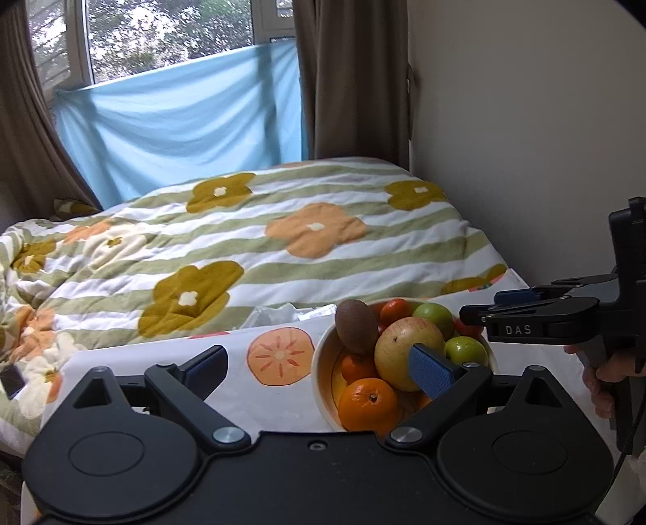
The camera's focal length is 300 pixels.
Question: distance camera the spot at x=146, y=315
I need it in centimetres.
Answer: 67.5 cm.

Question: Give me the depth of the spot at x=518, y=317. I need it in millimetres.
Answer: 167 mm or so.

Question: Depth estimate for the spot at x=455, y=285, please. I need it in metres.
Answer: I'd estimate 0.665 m.

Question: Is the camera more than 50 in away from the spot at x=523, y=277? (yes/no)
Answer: no

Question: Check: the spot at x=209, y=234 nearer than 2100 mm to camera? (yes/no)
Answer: yes

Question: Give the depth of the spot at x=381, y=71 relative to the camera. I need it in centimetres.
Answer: The camera is 113.1 cm from the spot at x=381, y=71.

